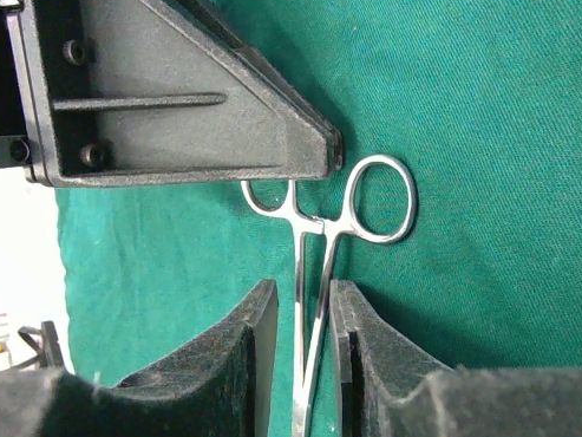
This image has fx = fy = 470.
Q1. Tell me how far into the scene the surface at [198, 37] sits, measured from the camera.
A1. The camera is 12.8 cm from the surface at [198, 37].

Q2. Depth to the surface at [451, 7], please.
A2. Roughly 11.3 cm.

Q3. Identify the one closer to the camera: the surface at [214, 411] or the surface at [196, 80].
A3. The surface at [214, 411] is in front.

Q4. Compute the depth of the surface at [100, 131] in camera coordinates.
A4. 14.8 cm.

